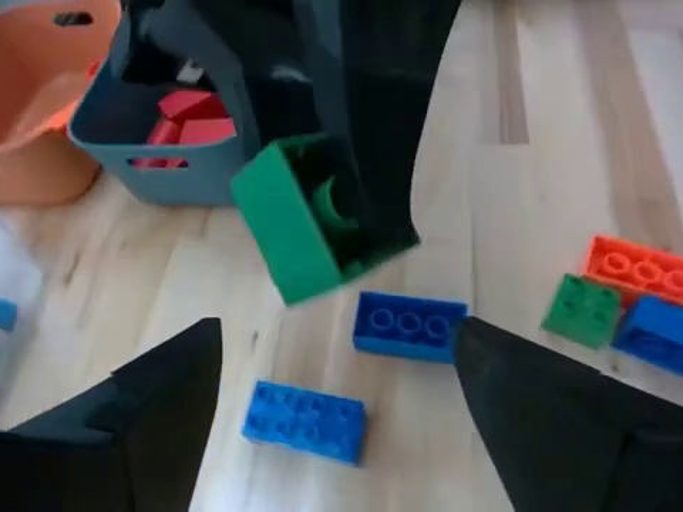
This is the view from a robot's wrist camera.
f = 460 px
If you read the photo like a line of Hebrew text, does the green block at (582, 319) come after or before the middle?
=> Before.
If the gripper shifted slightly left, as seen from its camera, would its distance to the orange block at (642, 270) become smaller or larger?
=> Larger.
